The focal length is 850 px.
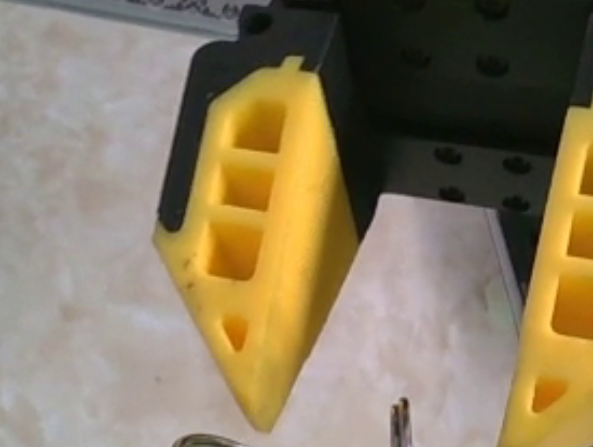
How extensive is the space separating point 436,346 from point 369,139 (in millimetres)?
305

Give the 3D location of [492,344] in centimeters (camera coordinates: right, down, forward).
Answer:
(11.6, 7.1, 49.1)

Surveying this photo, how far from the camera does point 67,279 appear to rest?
456mm

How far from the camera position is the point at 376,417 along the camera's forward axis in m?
0.440

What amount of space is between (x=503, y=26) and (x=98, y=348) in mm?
322

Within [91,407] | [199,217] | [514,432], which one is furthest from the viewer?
[91,407]

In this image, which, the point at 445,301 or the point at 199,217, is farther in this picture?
the point at 445,301

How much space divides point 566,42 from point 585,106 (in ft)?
0.073

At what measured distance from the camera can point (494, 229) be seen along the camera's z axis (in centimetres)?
55.6

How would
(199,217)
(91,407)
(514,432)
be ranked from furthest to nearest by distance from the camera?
(91,407) → (199,217) → (514,432)

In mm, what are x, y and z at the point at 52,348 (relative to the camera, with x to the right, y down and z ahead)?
(-116, 61, 427)

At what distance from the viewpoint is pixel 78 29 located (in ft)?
1.950

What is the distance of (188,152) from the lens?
15.9cm

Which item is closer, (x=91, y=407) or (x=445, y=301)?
(x=91, y=407)

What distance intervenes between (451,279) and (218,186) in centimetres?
37.9

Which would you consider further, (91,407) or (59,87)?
(59,87)

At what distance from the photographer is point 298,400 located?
17.19 inches

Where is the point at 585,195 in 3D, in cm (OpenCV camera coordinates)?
(5.1, -0.5, 14.4)

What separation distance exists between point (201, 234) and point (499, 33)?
2.66 inches

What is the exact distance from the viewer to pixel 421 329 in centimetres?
48.6

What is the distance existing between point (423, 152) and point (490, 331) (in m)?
0.326

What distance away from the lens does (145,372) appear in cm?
42.8

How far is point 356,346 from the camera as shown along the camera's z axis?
0.468 meters
